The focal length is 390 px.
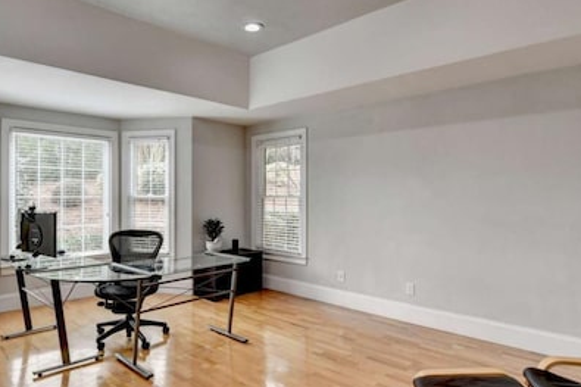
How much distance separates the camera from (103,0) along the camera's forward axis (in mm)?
2970

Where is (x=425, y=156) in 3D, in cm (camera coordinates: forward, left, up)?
(424, -136, 38)

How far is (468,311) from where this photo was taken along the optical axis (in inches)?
156

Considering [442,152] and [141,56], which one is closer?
[141,56]

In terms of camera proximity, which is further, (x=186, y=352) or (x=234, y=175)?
(x=234, y=175)

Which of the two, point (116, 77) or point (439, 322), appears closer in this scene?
point (116, 77)

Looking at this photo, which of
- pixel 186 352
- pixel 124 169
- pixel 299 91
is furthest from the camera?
pixel 124 169

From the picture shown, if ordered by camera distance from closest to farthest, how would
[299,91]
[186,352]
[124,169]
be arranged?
[186,352] → [299,91] → [124,169]

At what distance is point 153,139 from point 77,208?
133cm

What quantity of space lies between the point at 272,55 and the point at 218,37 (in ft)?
2.16

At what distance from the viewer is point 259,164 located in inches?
221

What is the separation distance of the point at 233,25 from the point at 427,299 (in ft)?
10.9

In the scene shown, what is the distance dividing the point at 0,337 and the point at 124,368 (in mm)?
1419

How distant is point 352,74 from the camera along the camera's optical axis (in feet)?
12.0

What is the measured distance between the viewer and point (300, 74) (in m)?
4.00

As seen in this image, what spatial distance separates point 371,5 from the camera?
3306 millimetres

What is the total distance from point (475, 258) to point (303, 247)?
2007 millimetres

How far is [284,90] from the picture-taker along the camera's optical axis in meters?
4.15

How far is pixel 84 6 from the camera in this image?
2.98m

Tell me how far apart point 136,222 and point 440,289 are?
378 centimetres

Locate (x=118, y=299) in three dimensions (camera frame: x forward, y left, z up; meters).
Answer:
(3.08, 1.42, -0.87)

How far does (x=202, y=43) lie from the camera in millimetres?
3912

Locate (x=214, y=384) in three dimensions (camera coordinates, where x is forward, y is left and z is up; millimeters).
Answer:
(2720, 552, -1345)
